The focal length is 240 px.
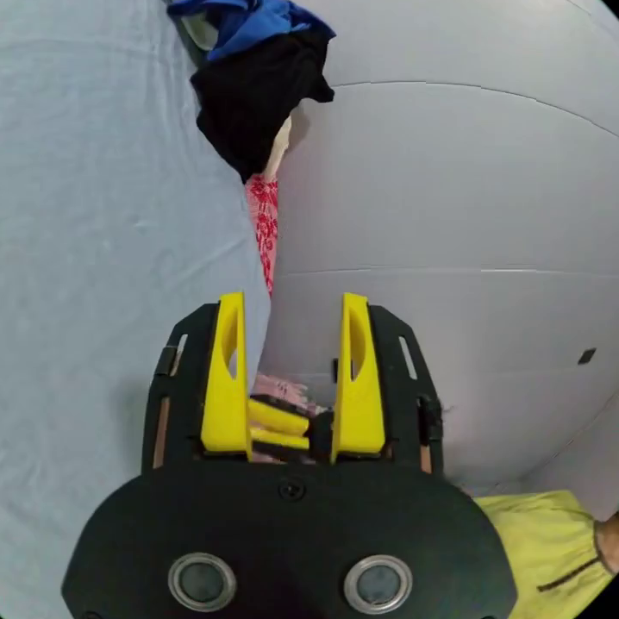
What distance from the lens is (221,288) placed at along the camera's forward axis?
1.455ft

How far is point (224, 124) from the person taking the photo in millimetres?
396

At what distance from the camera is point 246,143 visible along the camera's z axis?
0.47 meters

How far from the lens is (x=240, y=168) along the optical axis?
511 mm
